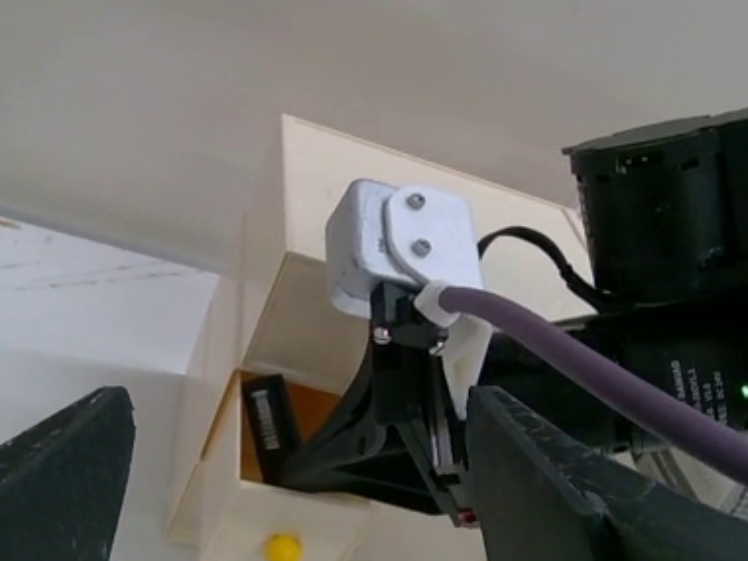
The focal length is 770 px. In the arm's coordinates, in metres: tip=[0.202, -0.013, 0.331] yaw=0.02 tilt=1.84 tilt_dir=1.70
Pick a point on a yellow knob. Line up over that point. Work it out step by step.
Yellow knob: pixel (282, 548)
Spot straight below the gripper: below the picture
Gap right in the picture ≈ 0.062 m
Gap up in the picture ≈ 0.141 m
Picture right, in the arm's axes = (cos(yaw), sin(yaw)) = (cos(0.02), sin(0.02)) = (1.000, 0.020)
Picture up, in the arm's axes = (-sin(yaw), cos(yaw)) = (-0.020, 1.000)
Move = gap right · picture right + gap up · picture up = 0.062 · (1.000, 0.020) + 0.141 · (-0.020, 1.000) = (0.059, 0.142) m
Goal = tip + move = (0.202, -0.013) + (0.059, 0.142) = (0.261, 0.129) m
Length of the move = √(0.059² + 0.142²) = 0.154 m
Lined up before moving (within 0.02 m)? 0.154 ≥ 0.02, so no
